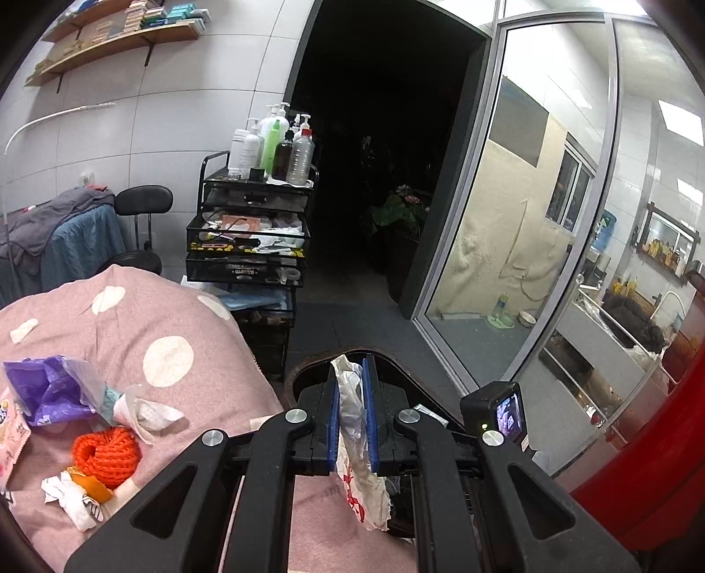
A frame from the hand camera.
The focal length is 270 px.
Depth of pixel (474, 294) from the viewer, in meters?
1.839 m
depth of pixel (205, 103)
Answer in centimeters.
83.7 cm
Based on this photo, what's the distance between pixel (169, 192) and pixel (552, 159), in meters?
2.430 m
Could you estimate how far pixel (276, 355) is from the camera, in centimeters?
96.4 cm
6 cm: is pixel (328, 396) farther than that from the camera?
Yes
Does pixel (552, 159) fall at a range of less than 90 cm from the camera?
No
